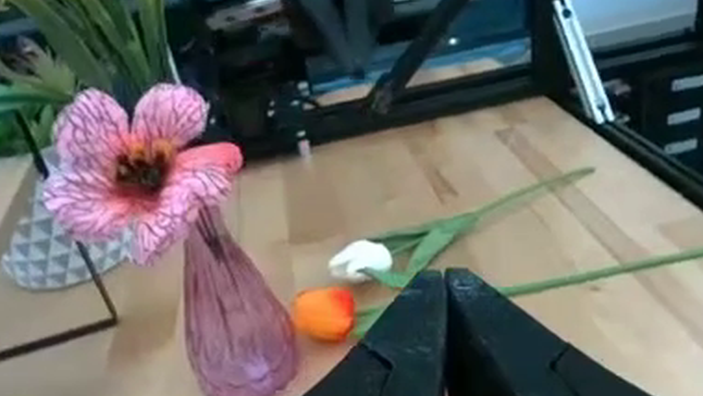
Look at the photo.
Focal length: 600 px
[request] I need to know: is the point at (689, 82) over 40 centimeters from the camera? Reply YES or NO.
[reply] YES
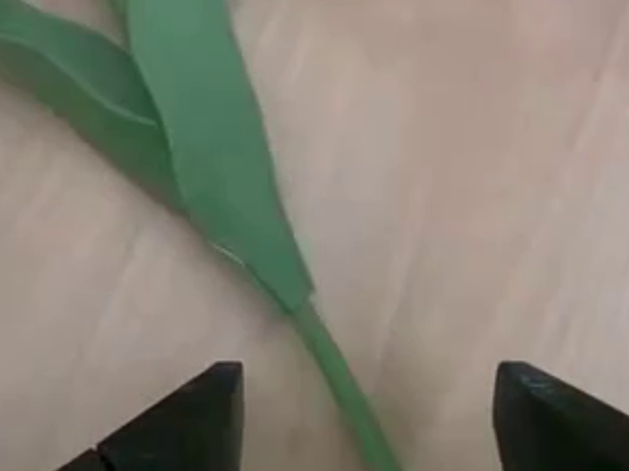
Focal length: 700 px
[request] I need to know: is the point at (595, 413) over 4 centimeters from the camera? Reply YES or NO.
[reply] YES
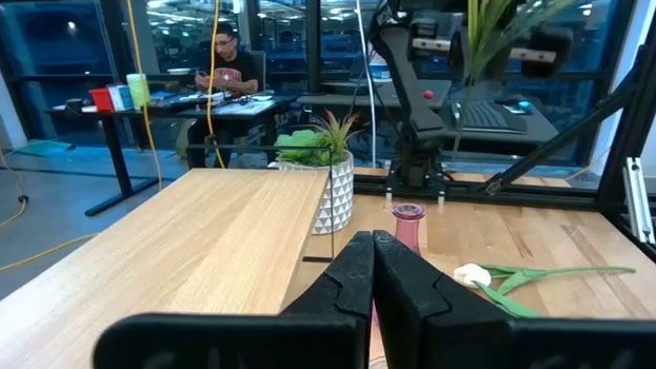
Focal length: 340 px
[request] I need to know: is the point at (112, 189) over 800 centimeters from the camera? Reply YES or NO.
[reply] NO
